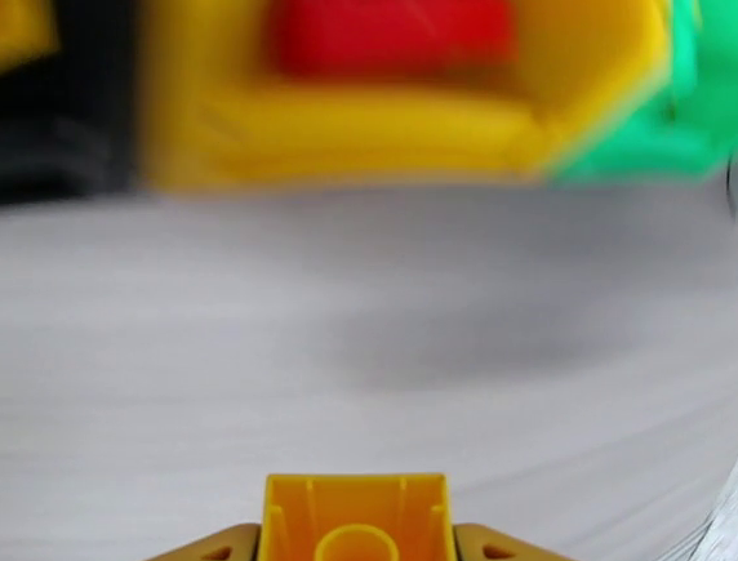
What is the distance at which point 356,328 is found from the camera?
0.195 m

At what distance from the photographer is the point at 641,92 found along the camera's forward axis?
0.125 metres

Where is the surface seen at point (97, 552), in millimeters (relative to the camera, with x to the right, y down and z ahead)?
(-105, 107, 172)

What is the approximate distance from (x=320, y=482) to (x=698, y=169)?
0.705 ft

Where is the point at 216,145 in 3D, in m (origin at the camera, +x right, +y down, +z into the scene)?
(-0.032, -0.029, 0.109)

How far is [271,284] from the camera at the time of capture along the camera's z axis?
0.569 ft

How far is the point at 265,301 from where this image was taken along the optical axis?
6.87 inches

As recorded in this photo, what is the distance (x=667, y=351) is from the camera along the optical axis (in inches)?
12.74

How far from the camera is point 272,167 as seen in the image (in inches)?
4.82

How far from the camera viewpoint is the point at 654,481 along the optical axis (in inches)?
15.75

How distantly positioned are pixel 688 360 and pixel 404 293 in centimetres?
27.6

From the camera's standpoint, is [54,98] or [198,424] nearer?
[54,98]

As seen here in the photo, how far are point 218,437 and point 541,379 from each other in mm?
159

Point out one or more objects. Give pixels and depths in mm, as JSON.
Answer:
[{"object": "yellow brick", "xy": [355, 522], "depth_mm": 89}]

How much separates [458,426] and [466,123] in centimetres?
15.2

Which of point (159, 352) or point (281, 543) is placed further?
point (159, 352)

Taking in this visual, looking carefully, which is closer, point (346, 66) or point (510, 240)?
point (346, 66)

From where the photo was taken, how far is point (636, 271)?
27.3 cm
